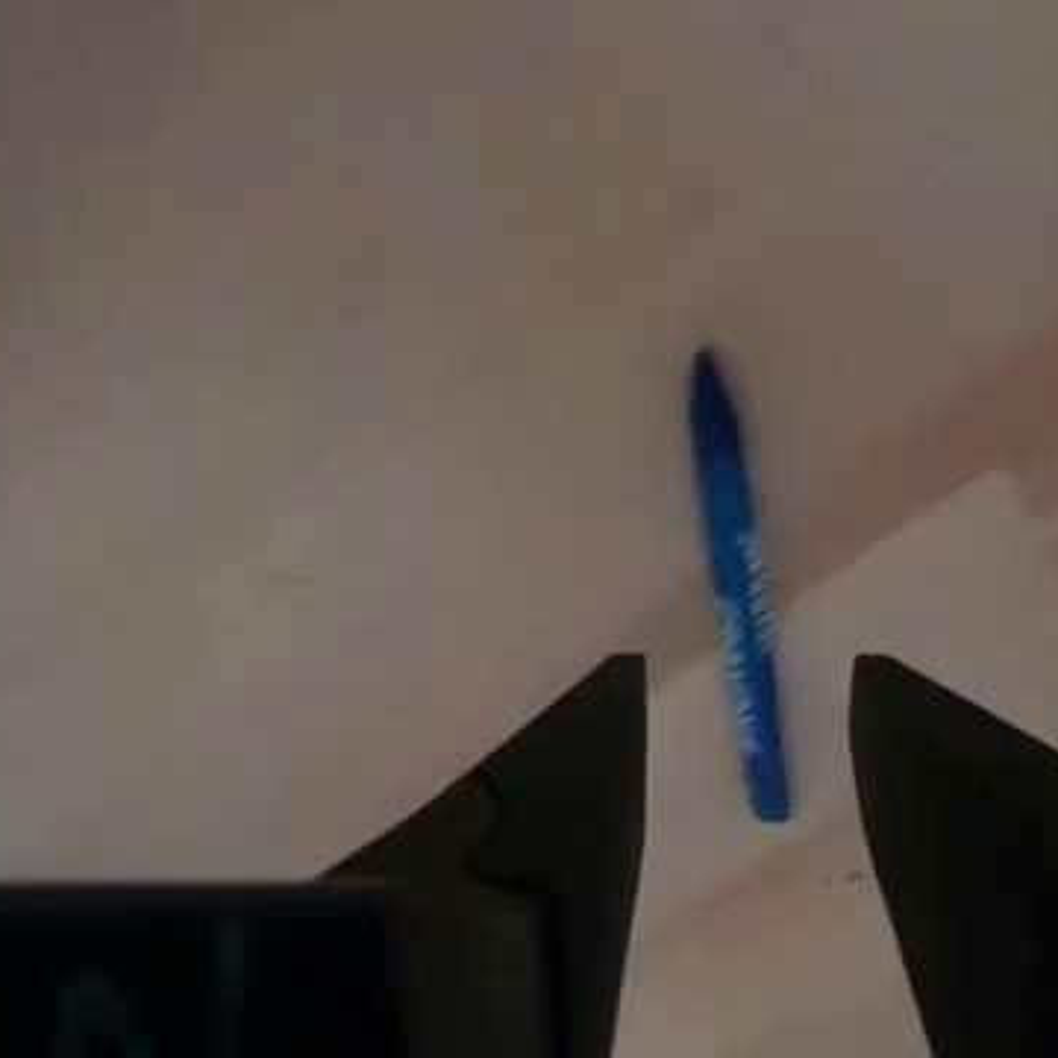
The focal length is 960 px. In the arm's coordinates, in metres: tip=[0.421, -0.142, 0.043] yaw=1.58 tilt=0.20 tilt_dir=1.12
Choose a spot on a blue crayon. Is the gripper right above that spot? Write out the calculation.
Blue crayon: pixel (733, 583)
Spot straight below the gripper: (688, 541)
Offset right in the picture: about 0.007 m
Offset up in the picture: about -0.007 m
Picture right, in the arm's axes = (cos(yaw), sin(yaw)) = (cos(1.58), sin(1.58)) = (-0.009, 1.000)
Picture up, in the arm's axes = (-sin(yaw), cos(yaw)) = (-1.000, -0.009)
Move = offset right * picture right + offset up * picture up = 0.007 * (-0.009, 1.000) + (-0.007) * (-1.000, -0.009) = (0.007, 0.007) m
New position = tip + move = (0.421, -0.142) + (0.007, 0.007) = (0.428, -0.135) m
Distance to move = sqrt(0.007^2 + 0.007^2) = 0.010 m
Lined up (within 0.02 m)? 0.010 < 0.02, so yes
